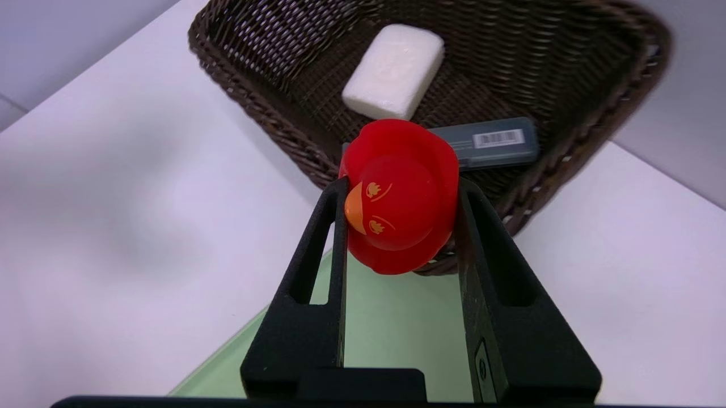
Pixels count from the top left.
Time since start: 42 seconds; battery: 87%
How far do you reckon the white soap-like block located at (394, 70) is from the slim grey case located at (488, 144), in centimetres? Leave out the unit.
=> 9.9
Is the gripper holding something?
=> Yes, the gripper is holding something.
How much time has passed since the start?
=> 42 seconds have passed since the start.
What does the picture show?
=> A black gripper holds a red rubber duck in front of a dark woven basket containing a white block and a slim grey object, with a pale green surface below.
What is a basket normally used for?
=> A basket is normally used for holding, storing or carrying things.
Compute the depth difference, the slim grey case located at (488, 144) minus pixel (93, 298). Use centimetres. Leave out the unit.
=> -5.7
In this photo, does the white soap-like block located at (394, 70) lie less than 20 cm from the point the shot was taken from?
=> no
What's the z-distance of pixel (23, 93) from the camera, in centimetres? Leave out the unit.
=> 45.1
